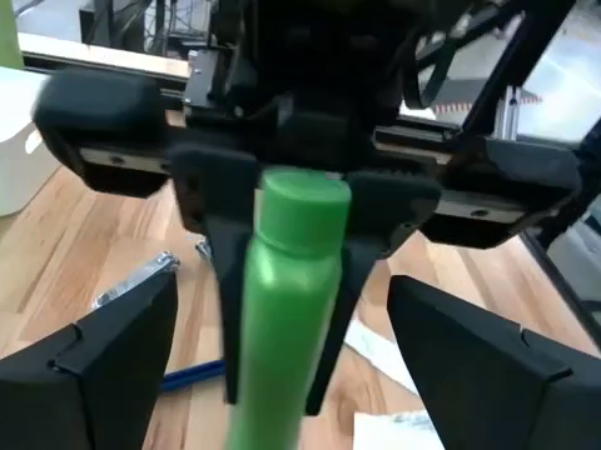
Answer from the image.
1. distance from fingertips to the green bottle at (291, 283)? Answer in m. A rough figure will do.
0.01 metres
